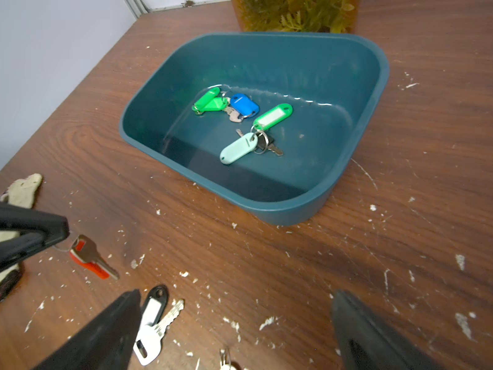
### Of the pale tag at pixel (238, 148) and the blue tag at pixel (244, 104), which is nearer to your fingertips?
pale tag

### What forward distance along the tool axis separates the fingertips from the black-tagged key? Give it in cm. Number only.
5.8

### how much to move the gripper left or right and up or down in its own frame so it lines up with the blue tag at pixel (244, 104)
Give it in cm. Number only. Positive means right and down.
2.2, -5.5

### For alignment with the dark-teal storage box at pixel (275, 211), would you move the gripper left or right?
right

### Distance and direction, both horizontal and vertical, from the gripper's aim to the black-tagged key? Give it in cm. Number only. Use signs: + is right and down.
-6.7, 9.9

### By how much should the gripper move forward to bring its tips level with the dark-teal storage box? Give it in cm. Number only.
5.1

